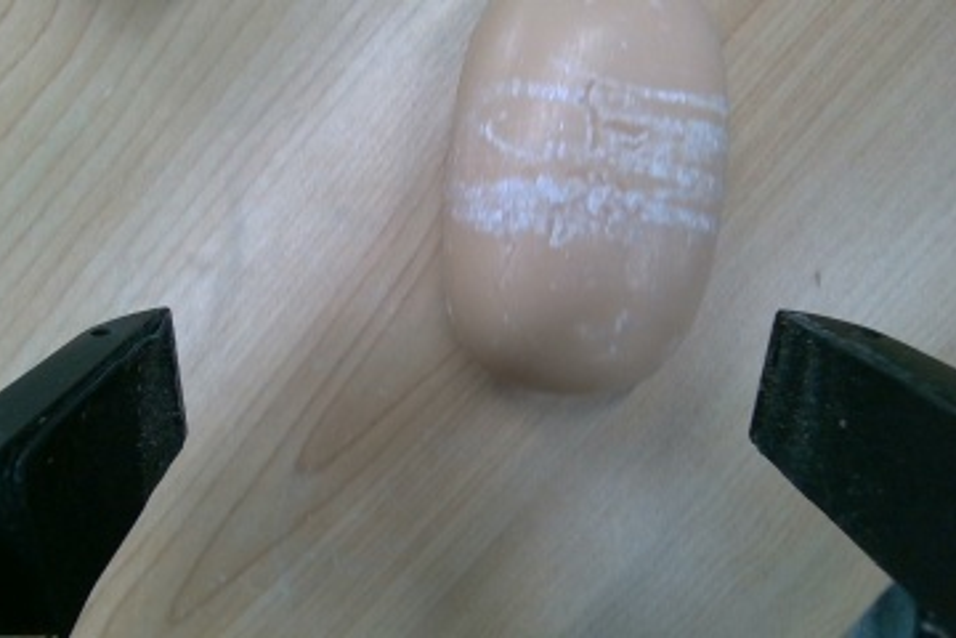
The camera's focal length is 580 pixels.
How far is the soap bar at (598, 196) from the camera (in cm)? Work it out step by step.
Actual span ≈ 5.6 cm
Endpoints: (444, 196), (720, 196)
Span in pixels = 720 − 444 = 276 px
Depth = focal length × actual span ÷ span in pixels = 580 × 5.6 ÷ 276 = 11.8 cm
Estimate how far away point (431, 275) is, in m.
0.140
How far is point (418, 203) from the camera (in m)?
0.139
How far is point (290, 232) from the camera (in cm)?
14.1
